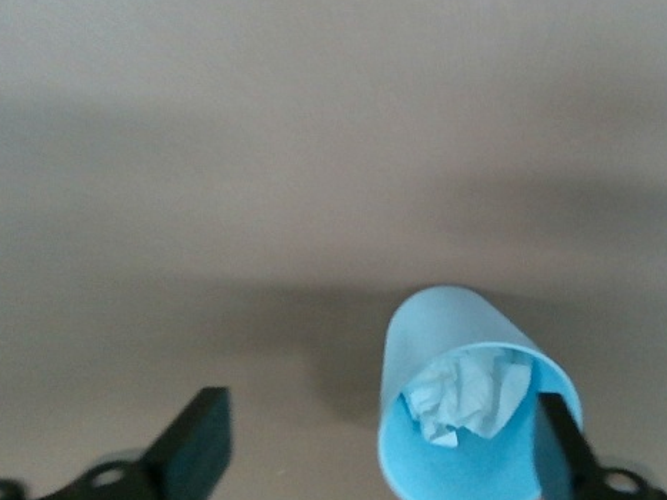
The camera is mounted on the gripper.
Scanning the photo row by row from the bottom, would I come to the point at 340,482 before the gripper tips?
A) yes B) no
A
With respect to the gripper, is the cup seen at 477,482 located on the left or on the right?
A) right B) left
A
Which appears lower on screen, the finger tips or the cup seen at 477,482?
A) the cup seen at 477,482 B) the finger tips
A
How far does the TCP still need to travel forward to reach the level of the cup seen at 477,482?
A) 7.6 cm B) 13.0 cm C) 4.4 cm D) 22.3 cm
C
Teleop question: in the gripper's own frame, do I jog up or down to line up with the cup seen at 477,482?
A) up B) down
B
